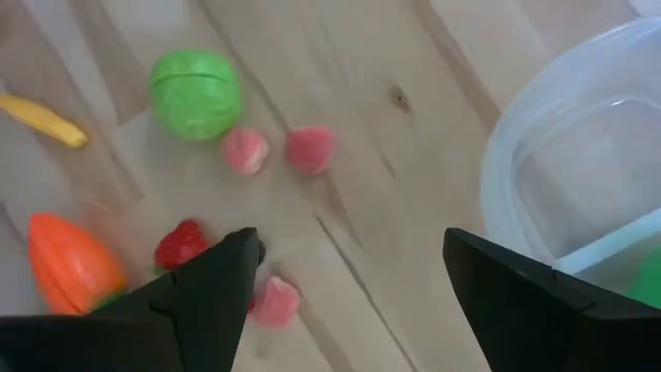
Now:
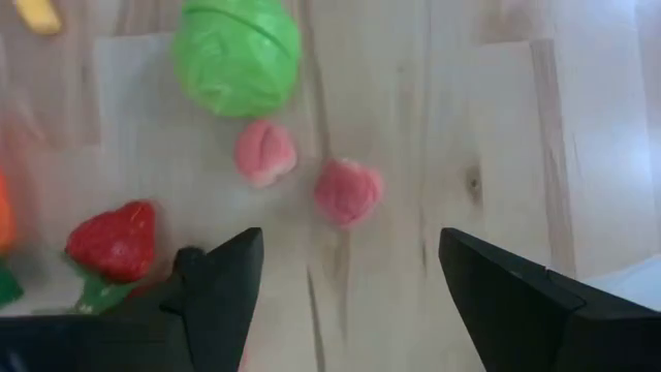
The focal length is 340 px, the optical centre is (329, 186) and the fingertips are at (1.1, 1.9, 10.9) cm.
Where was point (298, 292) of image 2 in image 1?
[314, 231]
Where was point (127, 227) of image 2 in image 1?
[185, 237]
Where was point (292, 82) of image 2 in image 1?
[238, 95]
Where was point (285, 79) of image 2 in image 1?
[231, 95]
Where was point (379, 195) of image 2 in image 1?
[333, 140]
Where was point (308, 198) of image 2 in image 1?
[288, 165]
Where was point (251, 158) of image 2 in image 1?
[237, 157]
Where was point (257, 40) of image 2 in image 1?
[201, 81]
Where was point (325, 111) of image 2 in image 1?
[273, 102]
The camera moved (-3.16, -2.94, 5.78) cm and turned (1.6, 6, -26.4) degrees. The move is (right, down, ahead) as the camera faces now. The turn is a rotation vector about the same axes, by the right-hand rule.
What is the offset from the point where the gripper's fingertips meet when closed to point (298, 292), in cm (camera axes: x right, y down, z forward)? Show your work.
Same point in image 1: (314, 231)
Lens distortion: small
With the camera's turn undone = (314, 231) rotated by (-1.6, -6, 26.4) degrees = (258, 221)
Parallax in y = 221 - 292 = -71 px
Pixels from centre = 221 - 186 = 35 px
Depth = (focal length * move down - pixels from centre * move ahead) / parallax = (340 * (-2.94) - 35 * 5.78) / (-71) = (-999.6 - 202.3) / (-71) = -1201.9 / (-71) = 16.9 cm
Right of the camera = (x - centre x) * depth / focal length = (298 - 329) * 16.9 / 340 = -1.5 cm
Down from the camera = (y - centre y) * depth / focal length = (292 - 186) * 16.9 / 340 = 5.3 cm
Offset = (right, down, depth) - fingertips = (-1.5, 5.3, 16.9) - (1.1, 1.9, 10.9) = (-2.6, 3.4, 6.0) cm
If I closed now, would that point be between the fingertips? no
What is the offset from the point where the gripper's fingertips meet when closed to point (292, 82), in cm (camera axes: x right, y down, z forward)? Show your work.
Same point in image 1: (238, 95)
Lens distortion: small
With the camera's turn undone = (238, 95) rotated by (-1.6, -6, 26.4) degrees = (250, 63)
Parallax in x = 250 - 292 = -42 px
Pixels from centre = 250 - 329 = -79 px
Depth = (focal length * move right - pixels from centre * move ahead) / parallax = (340 * (-3.16) - (-79) * 5.78) / (-42) = (-1074.4 - (-456.62)) / (-42) = -617.78 / (-42) = 14.7 cm
Right of the camera = (x - centre x) * depth / focal length = (292 - 329) * 14.7 / 340 = -1.6 cm
Down from the camera = (y - centre y) * depth / focal length = (82 - 186) * 14.7 / 340 = -4.5 cm
Offset = (right, down, depth) - fingertips = (-1.6, -4.5, 14.7) - (1.1, 1.9, 10.9) = (-2.7, -6.4, 3.8) cm
If I closed now, would that point be between the fingertips? no
